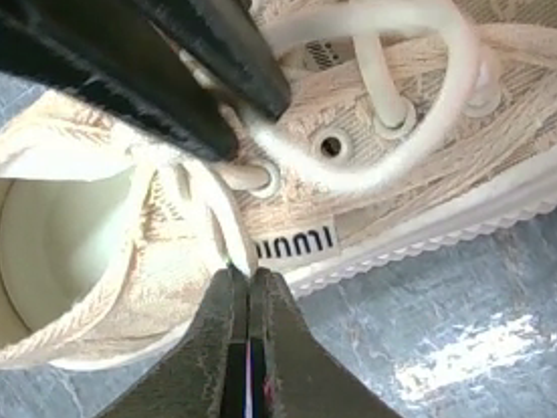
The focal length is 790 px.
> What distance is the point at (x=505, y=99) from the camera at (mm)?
Estimated at 156 mm.
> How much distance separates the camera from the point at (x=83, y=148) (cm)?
It's about 17.1 cm away.
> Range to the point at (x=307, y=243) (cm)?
16.8 cm.
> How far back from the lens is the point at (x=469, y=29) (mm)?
Roughly 146 mm.
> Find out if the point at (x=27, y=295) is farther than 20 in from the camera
No
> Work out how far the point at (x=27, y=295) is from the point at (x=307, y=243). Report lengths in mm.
My estimate is 106 mm.
